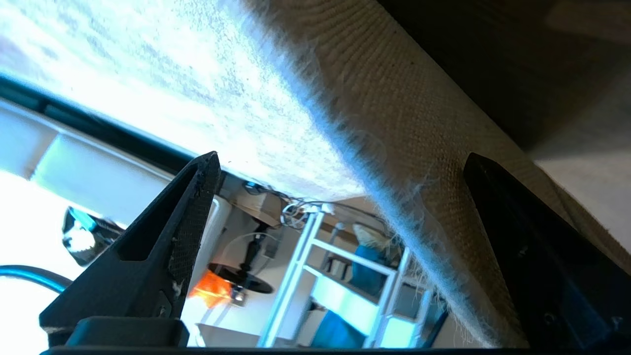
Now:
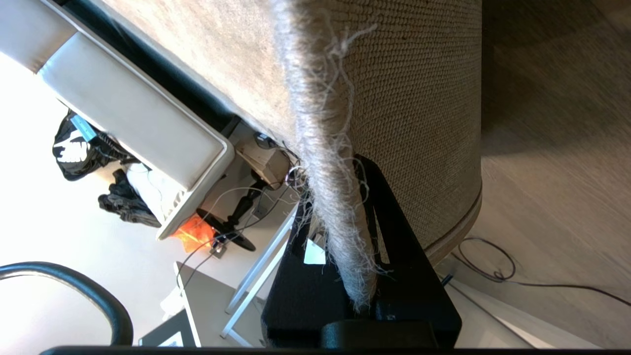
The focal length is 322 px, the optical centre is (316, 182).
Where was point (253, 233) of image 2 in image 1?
[269, 274]
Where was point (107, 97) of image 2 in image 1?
[98, 185]
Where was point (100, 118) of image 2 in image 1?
[95, 206]
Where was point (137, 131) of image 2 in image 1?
[132, 209]
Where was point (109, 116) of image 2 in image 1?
[103, 202]
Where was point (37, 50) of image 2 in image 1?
[26, 159]
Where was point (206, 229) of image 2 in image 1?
[221, 282]
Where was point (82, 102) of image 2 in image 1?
[75, 195]
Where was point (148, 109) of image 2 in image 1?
[138, 186]
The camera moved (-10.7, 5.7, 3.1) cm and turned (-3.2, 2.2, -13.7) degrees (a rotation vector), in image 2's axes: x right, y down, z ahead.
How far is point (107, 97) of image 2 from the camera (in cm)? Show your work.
Same point in image 1: (98, 185)
Lens distortion: small
With the camera's turn undone = (98, 185) rotated by (3.2, -2.2, 13.7) degrees = (86, 112)
Disparity in x = 86 - 107 = -21 px
Pixels from centre = 86 - 316 = -230 px
Depth = (focal length * move right - pixels from centre * move ahead) / disparity = (322 * (-10.7) - (-230) * 3.1) / (-21) = (-3445.4 - (-713)) / (-21) = -2732.4 / (-21) = 130.1 cm
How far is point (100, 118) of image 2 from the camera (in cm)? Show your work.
Same point in image 1: (95, 206)
Lens distortion: small
With the camera's turn undone = (95, 206) rotated by (3.2, -2.2, 13.7) degrees = (79, 133)
Disparity in x = 79 - 100 = -21 px
Pixels from centre = 79 - 316 = -237 px
Depth = (focal length * move right - pixels from centre * move ahead) / disparity = (322 * (-10.7) - (-237) * 3.1) / (-21) = (-3445.4 - (-734.7)) / (-21) = -2710.7 / (-21) = 129.1 cm
